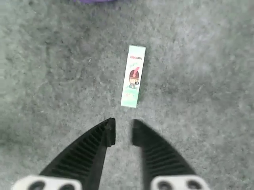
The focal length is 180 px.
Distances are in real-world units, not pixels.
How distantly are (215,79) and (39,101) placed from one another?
189 mm

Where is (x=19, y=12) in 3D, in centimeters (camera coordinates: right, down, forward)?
(-11.1, -8.3, 17.9)

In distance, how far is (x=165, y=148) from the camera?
0.101 metres

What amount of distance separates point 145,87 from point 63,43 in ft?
0.317

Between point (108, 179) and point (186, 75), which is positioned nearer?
point (186, 75)

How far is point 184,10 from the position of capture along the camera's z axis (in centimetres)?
18.0

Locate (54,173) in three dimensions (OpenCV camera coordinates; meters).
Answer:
(-0.033, 0.034, 0.078)

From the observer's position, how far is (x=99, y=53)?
0.610ft

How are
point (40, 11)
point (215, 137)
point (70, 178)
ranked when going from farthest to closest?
point (215, 137)
point (40, 11)
point (70, 178)

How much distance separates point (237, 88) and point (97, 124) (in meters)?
0.157

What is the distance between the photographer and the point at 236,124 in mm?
200

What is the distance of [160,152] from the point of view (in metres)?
0.098

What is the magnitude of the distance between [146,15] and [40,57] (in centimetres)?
11.6

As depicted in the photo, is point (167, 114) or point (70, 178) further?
point (167, 114)

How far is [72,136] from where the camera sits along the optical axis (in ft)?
0.659

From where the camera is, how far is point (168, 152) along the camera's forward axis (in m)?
0.097

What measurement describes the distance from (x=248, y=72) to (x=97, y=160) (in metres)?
0.182

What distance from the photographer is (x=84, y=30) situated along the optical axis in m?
0.182

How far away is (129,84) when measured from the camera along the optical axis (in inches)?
7.43

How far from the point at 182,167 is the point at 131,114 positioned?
11.5 cm

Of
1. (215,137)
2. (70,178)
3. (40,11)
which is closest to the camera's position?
(70,178)

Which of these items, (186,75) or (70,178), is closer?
(70,178)

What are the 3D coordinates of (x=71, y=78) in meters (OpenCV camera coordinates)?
(-0.063, -0.018, 0.190)
